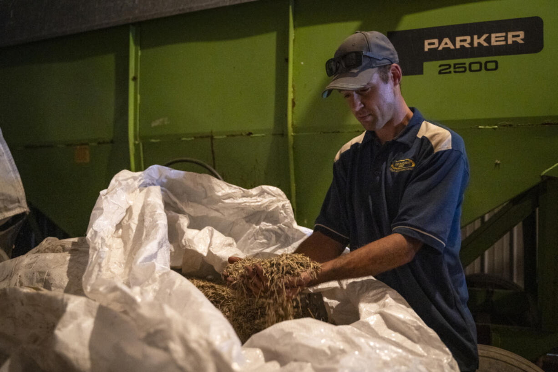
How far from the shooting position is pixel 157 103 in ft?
8.00

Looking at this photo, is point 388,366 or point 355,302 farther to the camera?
point 355,302

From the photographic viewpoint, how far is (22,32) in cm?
261

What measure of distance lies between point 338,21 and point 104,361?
1870 mm

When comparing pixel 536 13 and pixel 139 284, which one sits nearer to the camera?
pixel 139 284

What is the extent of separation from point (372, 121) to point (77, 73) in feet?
6.71

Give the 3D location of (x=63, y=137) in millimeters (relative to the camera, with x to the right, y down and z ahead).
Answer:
(-1393, -315, 2641)

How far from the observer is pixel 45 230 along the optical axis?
2.93 meters

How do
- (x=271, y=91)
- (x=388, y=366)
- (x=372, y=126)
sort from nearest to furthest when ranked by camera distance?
(x=388, y=366)
(x=372, y=126)
(x=271, y=91)

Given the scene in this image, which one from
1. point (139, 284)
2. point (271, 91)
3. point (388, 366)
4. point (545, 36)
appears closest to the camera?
point (388, 366)

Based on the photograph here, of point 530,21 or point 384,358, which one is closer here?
point 384,358

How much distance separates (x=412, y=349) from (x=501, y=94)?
1391mm

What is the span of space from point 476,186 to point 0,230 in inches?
86.9

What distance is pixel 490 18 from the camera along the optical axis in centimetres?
187

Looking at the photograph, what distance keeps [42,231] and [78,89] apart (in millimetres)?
1085

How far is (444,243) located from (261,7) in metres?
1.65

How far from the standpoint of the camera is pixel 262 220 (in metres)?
1.87

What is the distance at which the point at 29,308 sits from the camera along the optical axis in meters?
1.06

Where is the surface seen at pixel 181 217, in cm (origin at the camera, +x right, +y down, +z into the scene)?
(-43, 14, 180)

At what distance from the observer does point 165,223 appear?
4.83 ft

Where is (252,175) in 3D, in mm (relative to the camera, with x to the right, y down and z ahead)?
(-149, -62, 2330)

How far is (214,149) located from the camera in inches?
92.9

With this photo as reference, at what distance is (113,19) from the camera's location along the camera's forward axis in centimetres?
242
